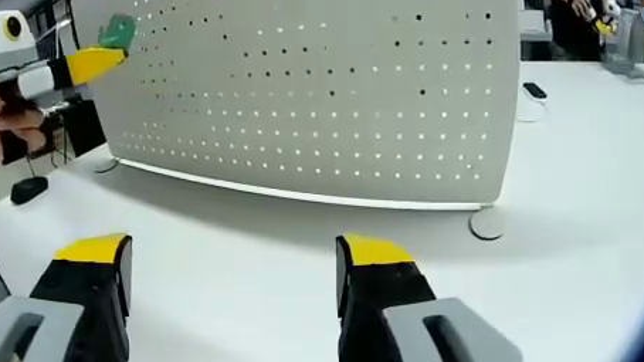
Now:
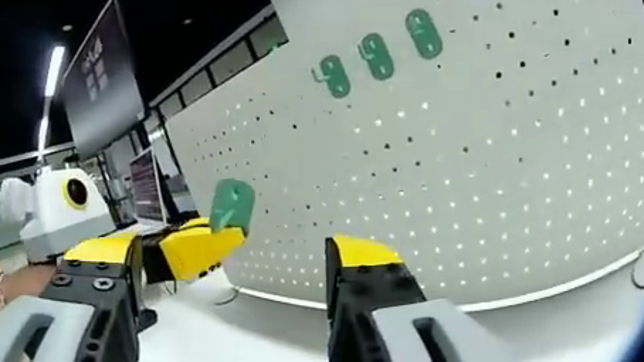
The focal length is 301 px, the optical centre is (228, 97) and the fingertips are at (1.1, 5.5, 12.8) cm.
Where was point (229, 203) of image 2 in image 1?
[115, 31]
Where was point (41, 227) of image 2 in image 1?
out of view
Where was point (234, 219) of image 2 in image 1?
[117, 42]
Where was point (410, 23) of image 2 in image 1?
out of view
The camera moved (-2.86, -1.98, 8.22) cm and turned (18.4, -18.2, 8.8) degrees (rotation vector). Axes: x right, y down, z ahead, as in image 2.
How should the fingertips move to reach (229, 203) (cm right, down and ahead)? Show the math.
Match in image 1: (115, 31)
Lens distortion: too large to triangulate
Estimated depth ≈ 17.3 cm
Right of the camera ≈ 0.1 cm
Down from the camera ≈ 6.4 cm
From the fingertips = (right, down, depth) − fingertips = (0.1, 6.4, 17.3) − (1.1, 5.5, 12.8) = (-1.0, 0.9, 4.5) cm
Would the fingertips close on that exact spot? no
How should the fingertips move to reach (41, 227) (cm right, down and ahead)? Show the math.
Match in image 1: out of view, so can't triangulate
Estimated depth ≈ 17.2 cm
Right of the camera ≈ -13.5 cm
Down from the camera ≈ 9.4 cm
From the fingertips = (right, down, depth) − fingertips = (-13.5, 9.4, 17.2) − (1.1, 5.5, 12.8) = (-14.6, 3.9, 4.4) cm
Would the fingertips close on that exact spot? no
